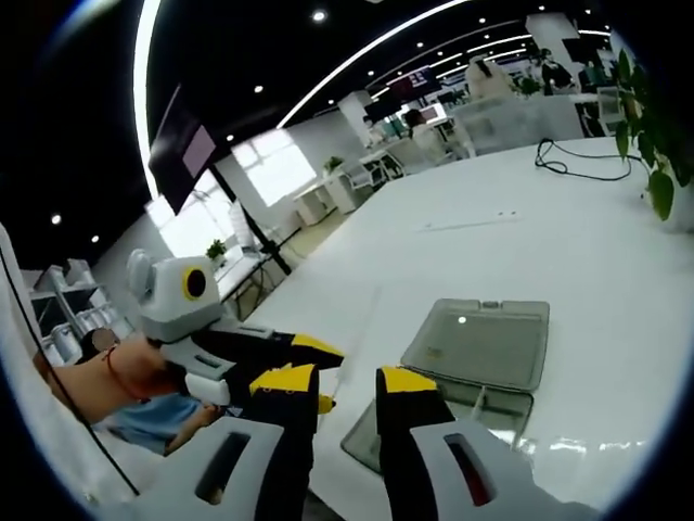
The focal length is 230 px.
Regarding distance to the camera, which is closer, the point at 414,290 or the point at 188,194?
the point at 414,290

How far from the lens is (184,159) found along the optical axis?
660 millimetres

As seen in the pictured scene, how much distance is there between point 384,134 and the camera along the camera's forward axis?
3591 mm

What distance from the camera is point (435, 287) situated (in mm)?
378

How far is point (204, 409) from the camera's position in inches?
26.17

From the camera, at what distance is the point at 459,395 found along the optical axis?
7.77 inches

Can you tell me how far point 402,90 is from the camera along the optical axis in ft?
6.728

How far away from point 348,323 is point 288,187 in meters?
5.216

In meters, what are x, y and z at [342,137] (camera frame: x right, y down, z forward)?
(-0.163, -3.649, 5.811)

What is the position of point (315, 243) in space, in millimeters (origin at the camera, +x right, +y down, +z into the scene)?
(-533, -359, 3696)

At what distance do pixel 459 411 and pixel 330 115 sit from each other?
7.044 metres

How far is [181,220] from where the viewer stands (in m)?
3.716

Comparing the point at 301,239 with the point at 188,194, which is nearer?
the point at 188,194

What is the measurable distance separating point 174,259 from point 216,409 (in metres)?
0.882

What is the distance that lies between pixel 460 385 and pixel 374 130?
4347 mm

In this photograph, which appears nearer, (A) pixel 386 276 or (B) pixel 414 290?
(B) pixel 414 290

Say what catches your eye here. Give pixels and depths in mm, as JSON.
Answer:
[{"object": "box", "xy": [511, 407], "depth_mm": 149}]

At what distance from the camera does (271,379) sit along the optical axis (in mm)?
78
